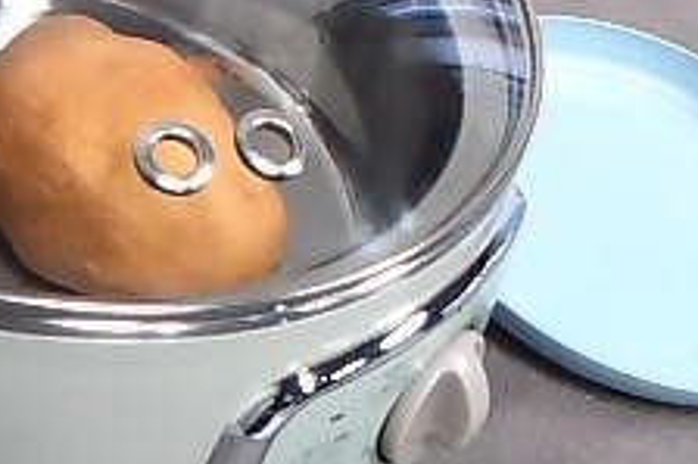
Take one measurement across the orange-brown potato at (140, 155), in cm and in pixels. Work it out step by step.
True span ~ 6.5 cm
Endpoints: (2, 235), (226, 107)
Span in the image = sqrt((226 - 2)**2 + (235 - 107)**2) = 258 px
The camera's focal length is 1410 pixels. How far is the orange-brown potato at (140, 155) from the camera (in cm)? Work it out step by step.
Depth = focal length * true span / span in the image = 1410 * 6.5 / 258 = 35.5 cm
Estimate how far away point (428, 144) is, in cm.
37.0
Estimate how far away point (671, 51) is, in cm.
61.2
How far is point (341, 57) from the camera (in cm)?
42.1
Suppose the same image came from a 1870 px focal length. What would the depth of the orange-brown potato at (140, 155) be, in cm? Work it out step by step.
Depth = focal length * true span / span in the image = 1870 * 6.5 / 258 = 47.1 cm
